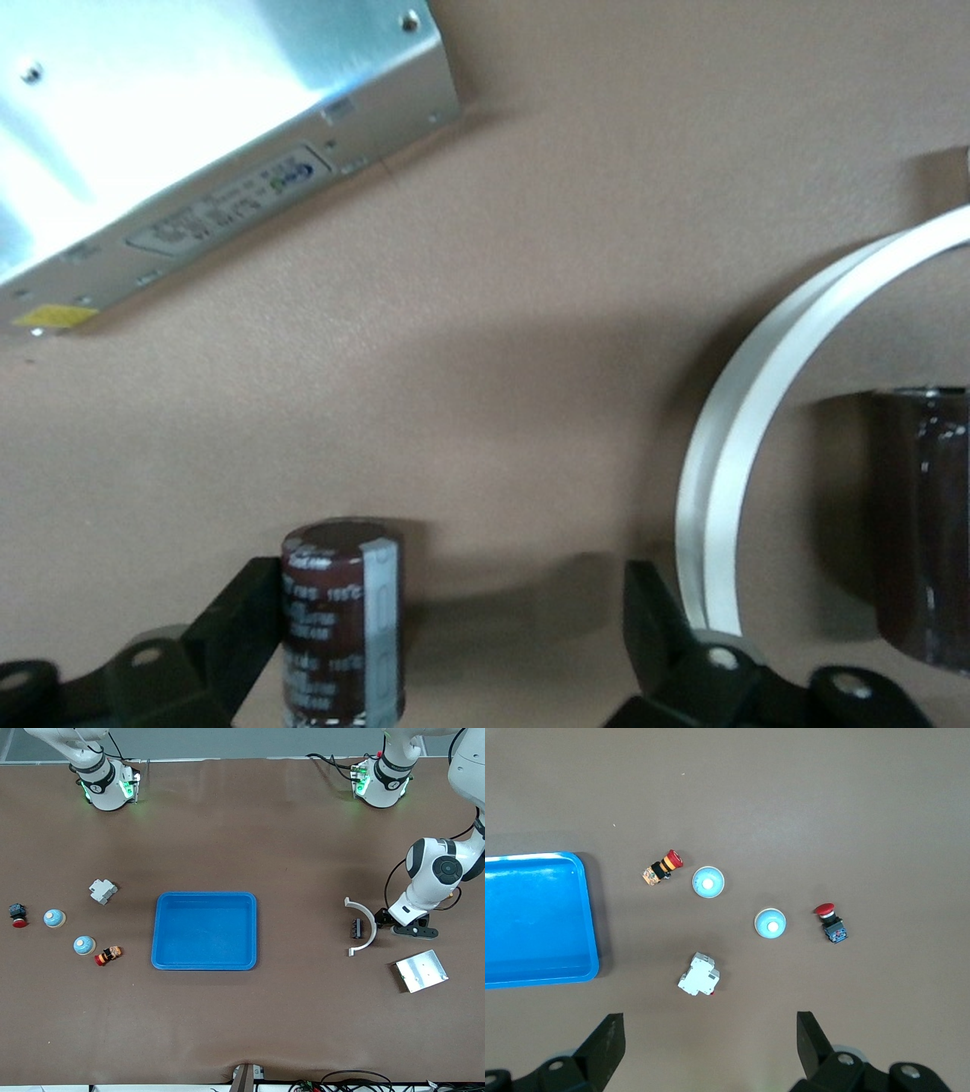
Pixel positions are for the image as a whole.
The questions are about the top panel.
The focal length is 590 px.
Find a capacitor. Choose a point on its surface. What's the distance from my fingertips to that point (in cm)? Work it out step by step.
Where the fingertips would meet: pixel (452, 593), depth ≈ 16.4 cm
Capacitor: pixel (342, 638), depth ≈ 13.1 cm
Ahead = object depth - fingertip depth = 13.1 - 16.4 = -3.3 cm
Right of the fingertips ≈ -2.2 cm
Down from the fingertips ≈ -0.2 cm
Straight-line distance = √(ahead² + right² + down²) = √((-3.3)² + (-2.2)² + (-0.2)²) = 4.0 cm
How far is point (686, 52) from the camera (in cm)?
15.1
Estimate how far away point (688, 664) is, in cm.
10.4
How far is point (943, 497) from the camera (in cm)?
12.8
